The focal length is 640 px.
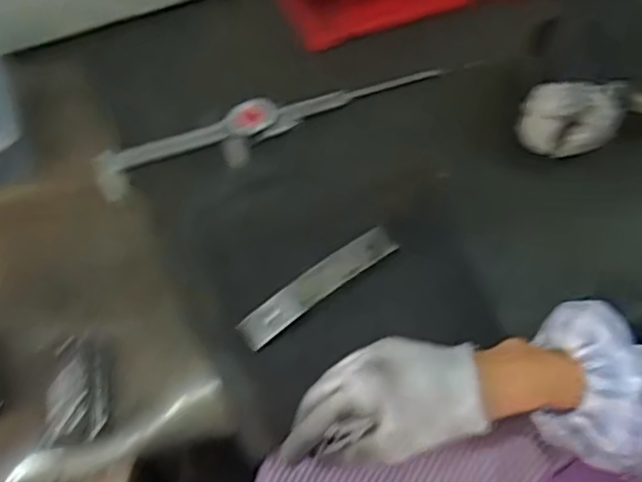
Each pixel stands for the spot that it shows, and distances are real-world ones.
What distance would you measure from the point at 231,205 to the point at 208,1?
225 mm

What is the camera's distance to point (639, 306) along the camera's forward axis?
0.548 meters

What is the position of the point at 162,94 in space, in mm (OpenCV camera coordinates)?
(-152, -141, 609)

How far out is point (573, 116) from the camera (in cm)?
54.5

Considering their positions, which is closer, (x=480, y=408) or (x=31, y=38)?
(x=480, y=408)

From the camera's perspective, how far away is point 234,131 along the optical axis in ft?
1.880

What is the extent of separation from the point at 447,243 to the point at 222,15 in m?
0.320

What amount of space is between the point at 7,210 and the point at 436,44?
1.485ft

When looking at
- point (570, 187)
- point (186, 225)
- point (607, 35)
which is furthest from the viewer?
point (607, 35)

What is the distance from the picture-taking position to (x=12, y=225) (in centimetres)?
56.4

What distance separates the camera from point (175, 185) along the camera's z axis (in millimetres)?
543

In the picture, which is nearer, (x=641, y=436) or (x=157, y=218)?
(x=641, y=436)

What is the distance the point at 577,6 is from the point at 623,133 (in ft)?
0.484

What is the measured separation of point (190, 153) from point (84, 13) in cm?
16.7

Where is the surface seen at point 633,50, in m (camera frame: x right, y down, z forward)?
(0.337, -0.205, 0.689)

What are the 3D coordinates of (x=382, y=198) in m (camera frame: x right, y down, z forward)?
(0.055, -0.039, 0.573)

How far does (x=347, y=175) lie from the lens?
1.877 feet

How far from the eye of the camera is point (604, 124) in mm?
551

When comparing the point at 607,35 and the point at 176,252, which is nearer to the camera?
the point at 176,252

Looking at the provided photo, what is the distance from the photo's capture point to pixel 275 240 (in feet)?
1.785

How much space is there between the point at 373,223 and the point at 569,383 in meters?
0.222

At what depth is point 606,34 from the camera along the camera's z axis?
668mm

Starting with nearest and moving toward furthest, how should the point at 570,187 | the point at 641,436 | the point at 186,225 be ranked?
the point at 641,436 → the point at 186,225 → the point at 570,187
